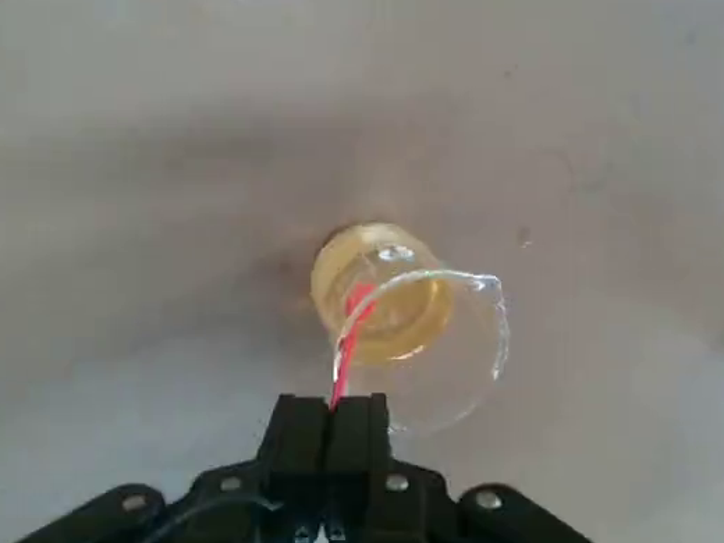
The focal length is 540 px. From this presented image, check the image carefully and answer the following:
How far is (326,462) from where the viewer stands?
0.360 ft

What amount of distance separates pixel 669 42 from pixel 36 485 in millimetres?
447

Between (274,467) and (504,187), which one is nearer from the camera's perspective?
(274,467)

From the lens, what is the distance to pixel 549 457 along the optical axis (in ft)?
1.355

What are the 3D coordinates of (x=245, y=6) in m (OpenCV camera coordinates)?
(-0.054, -0.124, 0.246)

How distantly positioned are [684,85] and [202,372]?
13.25 inches

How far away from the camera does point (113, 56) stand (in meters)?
0.240

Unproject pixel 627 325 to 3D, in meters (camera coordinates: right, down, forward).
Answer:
(0.190, 0.038, 0.384)

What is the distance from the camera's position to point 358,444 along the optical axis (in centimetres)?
11.5

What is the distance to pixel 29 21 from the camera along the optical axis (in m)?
0.227

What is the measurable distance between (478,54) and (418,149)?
0.059 meters

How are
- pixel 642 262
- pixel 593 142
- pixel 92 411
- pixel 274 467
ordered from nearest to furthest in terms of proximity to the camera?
pixel 274 467 → pixel 92 411 → pixel 593 142 → pixel 642 262

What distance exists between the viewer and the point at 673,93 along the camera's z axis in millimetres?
323

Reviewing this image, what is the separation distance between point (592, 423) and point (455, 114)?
26.6 cm

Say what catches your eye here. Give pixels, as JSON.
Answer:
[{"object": "orange solution", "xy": [382, 305]}, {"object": "thin red rod", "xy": [344, 348]}]

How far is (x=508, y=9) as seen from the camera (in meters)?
0.278

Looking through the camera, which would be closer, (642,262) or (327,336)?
(327,336)

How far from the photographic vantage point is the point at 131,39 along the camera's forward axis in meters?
0.239
